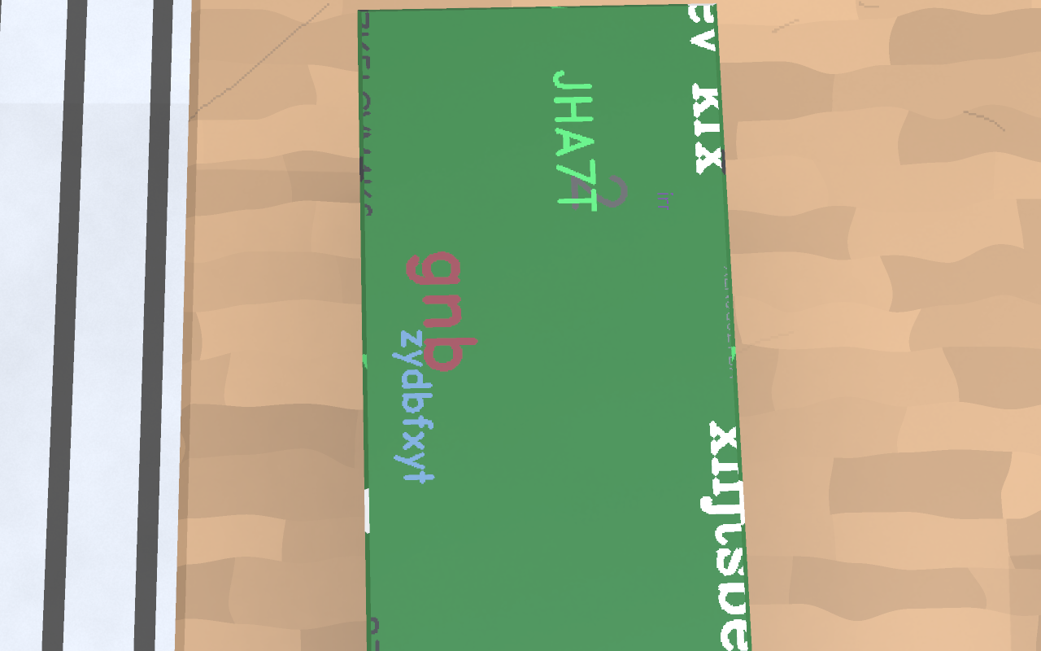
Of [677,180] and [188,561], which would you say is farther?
[188,561]

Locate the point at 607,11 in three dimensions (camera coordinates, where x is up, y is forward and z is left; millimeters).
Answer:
(57, 681, -16)

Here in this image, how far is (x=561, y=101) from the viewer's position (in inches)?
26.54

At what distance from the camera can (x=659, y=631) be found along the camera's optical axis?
637 millimetres

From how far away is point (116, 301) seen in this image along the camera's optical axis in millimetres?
1485

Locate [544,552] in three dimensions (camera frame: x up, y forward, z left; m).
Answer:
(-0.039, 0.642, -0.004)

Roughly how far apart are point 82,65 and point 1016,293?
82.9 centimetres

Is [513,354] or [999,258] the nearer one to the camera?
[513,354]

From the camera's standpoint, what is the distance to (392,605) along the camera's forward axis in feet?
2.09

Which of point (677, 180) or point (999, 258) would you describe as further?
point (999, 258)

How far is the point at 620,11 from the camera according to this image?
68.1 centimetres

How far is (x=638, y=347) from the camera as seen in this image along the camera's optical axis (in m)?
0.66

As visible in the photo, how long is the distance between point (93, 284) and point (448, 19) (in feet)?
2.70

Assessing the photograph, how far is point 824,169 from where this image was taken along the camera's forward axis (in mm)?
757

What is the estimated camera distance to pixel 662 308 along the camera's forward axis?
0.66 m

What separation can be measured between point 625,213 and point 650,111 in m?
0.02

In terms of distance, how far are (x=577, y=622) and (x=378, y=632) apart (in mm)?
34

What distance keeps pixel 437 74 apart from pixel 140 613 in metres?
0.79

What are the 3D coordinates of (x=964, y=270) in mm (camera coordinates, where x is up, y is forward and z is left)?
(11, 749, -88)

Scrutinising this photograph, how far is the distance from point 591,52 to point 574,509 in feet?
0.28

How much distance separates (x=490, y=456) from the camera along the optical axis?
649 millimetres
